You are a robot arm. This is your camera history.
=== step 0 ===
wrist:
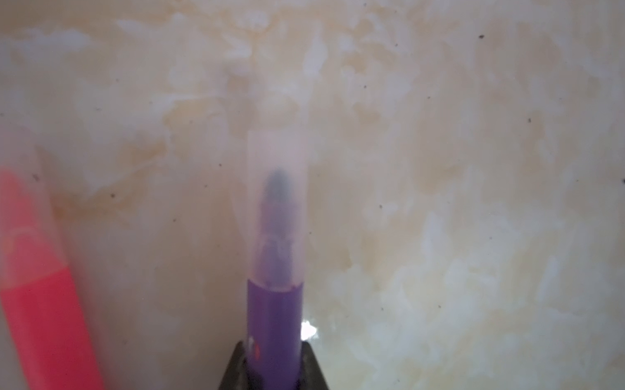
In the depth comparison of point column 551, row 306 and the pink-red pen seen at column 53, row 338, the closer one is the pink-red pen seen at column 53, row 338.
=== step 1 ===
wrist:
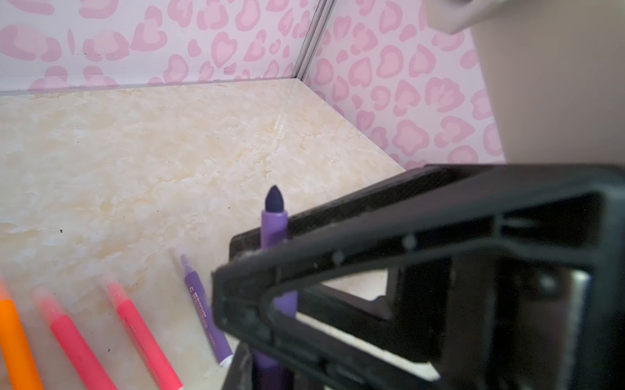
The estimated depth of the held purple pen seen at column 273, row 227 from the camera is 8.1 cm.
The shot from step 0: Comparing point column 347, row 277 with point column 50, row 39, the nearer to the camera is point column 50, row 39.
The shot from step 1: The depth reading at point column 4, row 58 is 34.4 cm.
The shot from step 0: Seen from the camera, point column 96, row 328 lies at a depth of 7.4 cm.
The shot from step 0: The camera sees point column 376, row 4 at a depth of 11.0 cm.
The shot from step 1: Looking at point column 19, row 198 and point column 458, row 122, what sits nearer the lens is point column 19, row 198.
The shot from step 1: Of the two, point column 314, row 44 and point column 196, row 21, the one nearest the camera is point column 196, row 21.
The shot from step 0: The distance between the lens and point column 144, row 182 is 7.8 cm.
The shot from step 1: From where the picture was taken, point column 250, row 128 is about 56.1 cm away.
